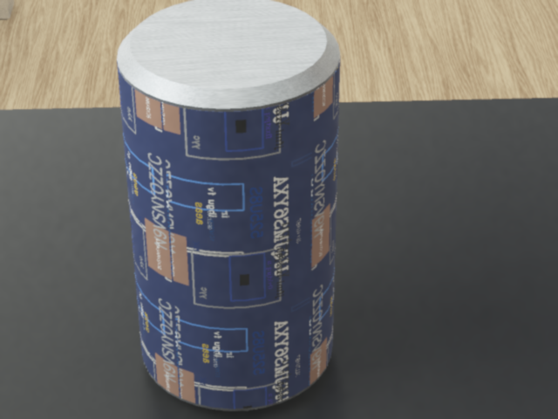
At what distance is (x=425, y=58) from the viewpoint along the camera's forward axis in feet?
6.305

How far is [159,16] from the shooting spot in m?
0.392

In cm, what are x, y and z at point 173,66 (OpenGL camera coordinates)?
(-3.0, 4.1, -36.6)

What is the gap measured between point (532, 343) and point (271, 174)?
136 millimetres

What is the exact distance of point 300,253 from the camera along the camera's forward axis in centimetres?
39.3

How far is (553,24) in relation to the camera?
2014mm

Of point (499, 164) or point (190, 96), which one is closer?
point (190, 96)

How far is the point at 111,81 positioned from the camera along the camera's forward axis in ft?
6.130

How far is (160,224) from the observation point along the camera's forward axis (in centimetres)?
38.6

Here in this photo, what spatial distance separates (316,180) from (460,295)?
11.5 cm

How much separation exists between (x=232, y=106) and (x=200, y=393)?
0.357 ft

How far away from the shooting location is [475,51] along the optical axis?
1.939 meters

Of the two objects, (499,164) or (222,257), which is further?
(499,164)

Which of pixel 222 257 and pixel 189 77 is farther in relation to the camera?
pixel 222 257

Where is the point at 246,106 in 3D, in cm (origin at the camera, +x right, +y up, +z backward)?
(-0.9, 2.9, -35.5)

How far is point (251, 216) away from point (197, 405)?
0.079 m

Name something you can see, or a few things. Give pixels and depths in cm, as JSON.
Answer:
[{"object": "can", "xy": [232, 197], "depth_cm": 37.2}]

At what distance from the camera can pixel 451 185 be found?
53.4 cm
